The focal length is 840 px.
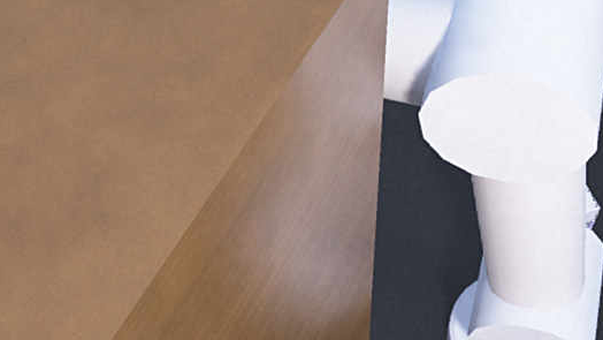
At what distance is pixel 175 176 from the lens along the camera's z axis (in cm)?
29.4

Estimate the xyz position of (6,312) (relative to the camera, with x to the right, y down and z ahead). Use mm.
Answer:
(-95, 46, 266)

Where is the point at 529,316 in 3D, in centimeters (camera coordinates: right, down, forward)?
(18.1, 11.6, 69.3)

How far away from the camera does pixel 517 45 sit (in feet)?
1.554

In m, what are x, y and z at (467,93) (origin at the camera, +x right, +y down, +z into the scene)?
(0.094, -0.043, 0.484)

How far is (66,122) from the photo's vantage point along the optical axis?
30.9 centimetres

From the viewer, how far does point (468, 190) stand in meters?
0.951

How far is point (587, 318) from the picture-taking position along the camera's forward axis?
709 millimetres

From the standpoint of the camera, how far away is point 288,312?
445 mm

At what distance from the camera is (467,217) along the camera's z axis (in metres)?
0.932

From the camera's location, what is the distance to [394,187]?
0.957m

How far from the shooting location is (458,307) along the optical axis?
0.835 meters
